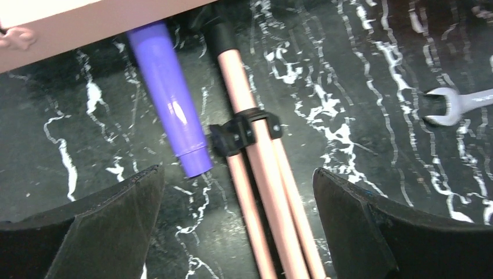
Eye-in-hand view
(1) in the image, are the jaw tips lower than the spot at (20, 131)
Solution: Yes
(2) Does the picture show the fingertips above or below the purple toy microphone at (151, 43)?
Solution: Below
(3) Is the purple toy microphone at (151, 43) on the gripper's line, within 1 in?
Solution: No
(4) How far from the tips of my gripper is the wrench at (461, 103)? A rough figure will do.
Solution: 12 in
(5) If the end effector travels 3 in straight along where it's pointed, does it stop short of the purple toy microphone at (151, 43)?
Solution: Yes
